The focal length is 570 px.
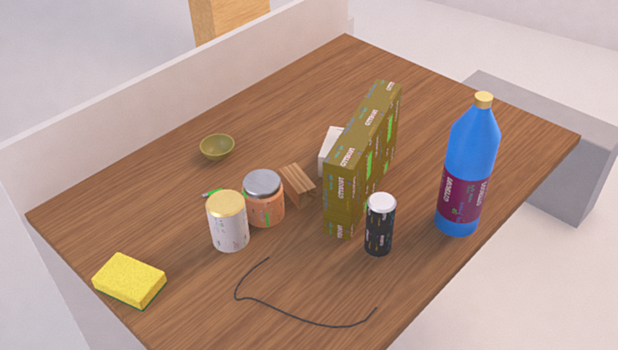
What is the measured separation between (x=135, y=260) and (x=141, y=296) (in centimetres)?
8.6

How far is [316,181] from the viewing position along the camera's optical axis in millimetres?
1269

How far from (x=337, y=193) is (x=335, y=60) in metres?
0.687

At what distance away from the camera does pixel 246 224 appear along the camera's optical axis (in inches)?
43.51

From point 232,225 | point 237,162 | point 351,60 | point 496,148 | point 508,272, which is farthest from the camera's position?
point 508,272

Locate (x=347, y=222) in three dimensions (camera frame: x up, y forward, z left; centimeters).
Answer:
(-9.3, 110.3, -7.6)

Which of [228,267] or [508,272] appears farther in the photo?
[508,272]

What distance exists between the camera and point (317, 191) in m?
1.245

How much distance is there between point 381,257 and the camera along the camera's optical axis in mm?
1100

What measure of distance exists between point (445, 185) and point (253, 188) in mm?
371

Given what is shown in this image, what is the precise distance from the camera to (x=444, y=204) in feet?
3.624

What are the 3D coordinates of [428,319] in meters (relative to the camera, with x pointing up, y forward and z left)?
(-0.467, 1.831, -0.387)

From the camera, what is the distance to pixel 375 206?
40.19 inches

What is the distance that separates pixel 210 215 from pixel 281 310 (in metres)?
0.218

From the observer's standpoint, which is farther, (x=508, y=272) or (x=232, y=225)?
(x=508, y=272)

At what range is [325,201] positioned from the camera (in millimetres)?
1091

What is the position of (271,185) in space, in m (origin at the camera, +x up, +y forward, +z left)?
(-0.021, 1.119, 0.074)

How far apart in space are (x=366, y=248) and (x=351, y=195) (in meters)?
0.122

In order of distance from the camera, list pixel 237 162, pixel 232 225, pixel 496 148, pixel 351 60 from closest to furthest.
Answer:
1. pixel 496 148
2. pixel 232 225
3. pixel 237 162
4. pixel 351 60

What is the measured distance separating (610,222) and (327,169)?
1.555m

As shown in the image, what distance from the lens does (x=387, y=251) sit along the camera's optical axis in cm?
109.6

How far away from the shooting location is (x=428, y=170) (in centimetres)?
128.6
